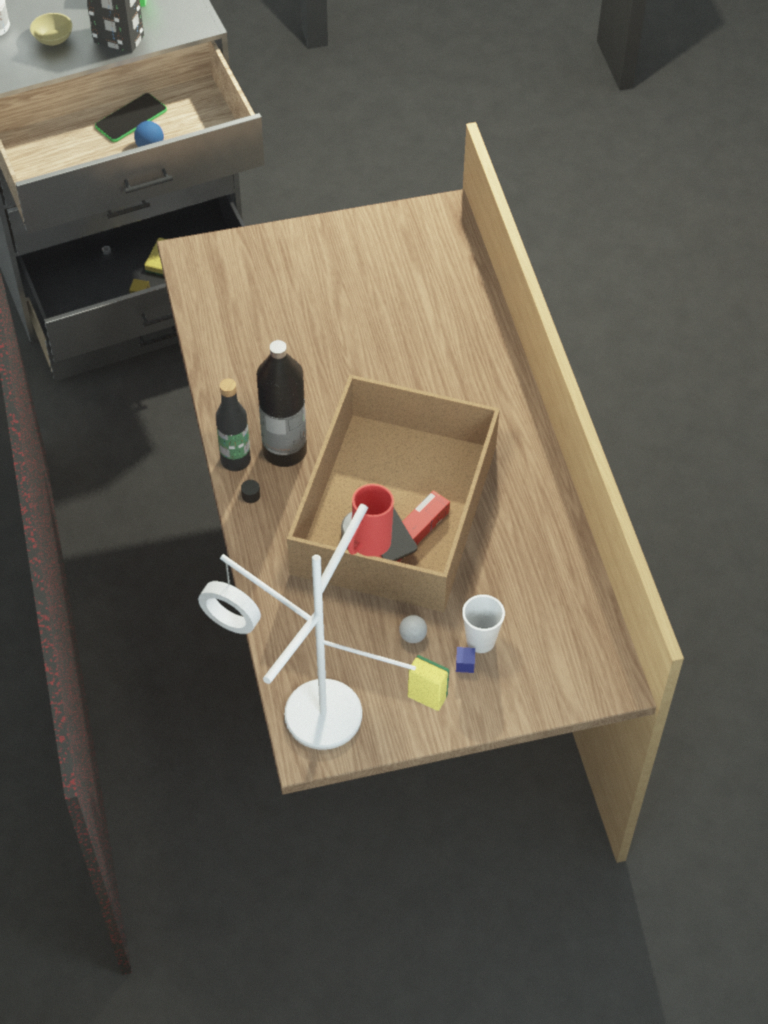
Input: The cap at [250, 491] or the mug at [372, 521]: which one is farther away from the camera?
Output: Of the two, the cap at [250, 491] and the mug at [372, 521], the farther is the cap.
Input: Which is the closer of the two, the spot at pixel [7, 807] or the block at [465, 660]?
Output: Looking at the spot at pixel [7, 807] and the block at [465, 660], what sits nearer the lens is the block at [465, 660].
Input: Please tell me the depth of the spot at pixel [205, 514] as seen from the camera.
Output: From the viewpoint of this photo, the spot at pixel [205, 514] is 421 centimetres away.
